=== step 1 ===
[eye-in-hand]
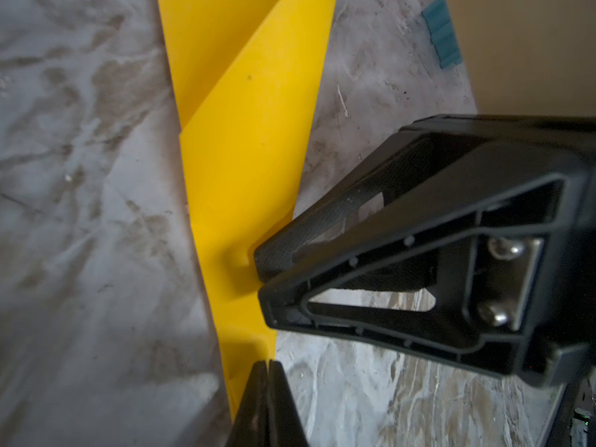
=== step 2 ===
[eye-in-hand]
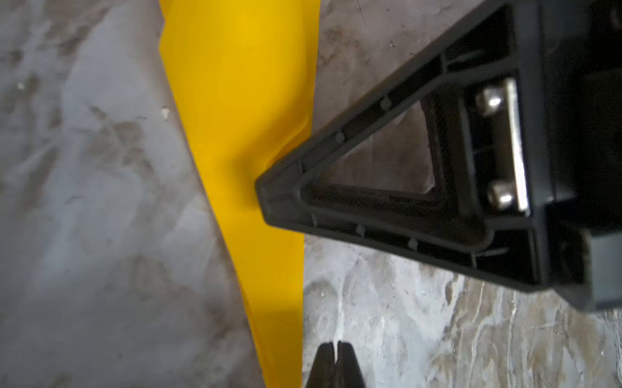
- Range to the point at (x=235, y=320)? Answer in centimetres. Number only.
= 10.5
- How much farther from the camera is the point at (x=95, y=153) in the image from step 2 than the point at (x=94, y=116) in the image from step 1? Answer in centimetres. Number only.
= 2.1
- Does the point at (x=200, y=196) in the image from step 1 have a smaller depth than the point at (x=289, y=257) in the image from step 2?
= yes
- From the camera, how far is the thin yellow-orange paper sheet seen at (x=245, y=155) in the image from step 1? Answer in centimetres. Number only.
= 8.3
